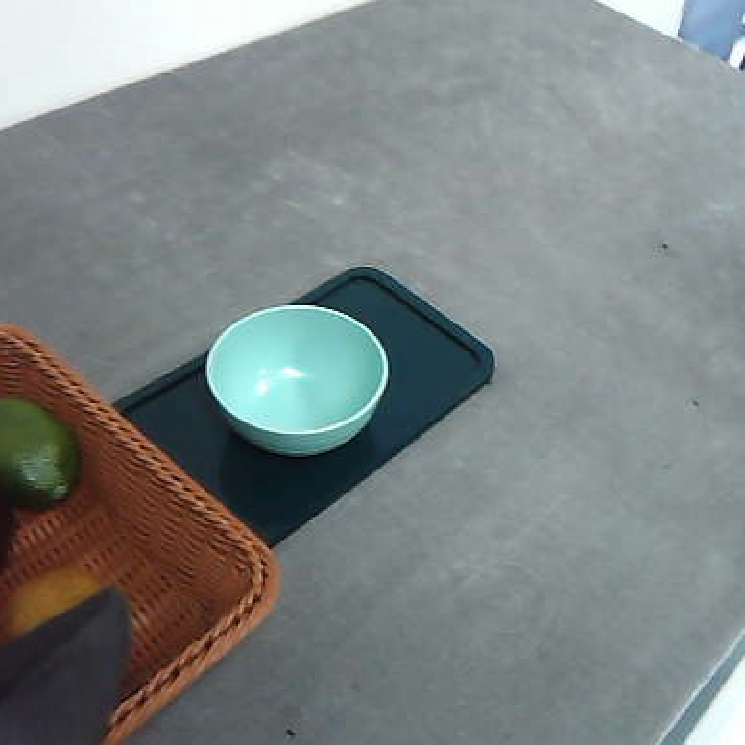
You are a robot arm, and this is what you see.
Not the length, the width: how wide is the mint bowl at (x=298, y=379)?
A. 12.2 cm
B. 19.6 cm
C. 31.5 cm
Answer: A.
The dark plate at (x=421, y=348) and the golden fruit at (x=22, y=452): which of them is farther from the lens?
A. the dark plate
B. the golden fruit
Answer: A.
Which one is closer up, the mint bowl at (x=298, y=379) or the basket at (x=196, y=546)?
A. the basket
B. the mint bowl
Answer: A.
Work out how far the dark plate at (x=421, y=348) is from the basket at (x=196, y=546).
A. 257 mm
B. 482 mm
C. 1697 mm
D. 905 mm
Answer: A.
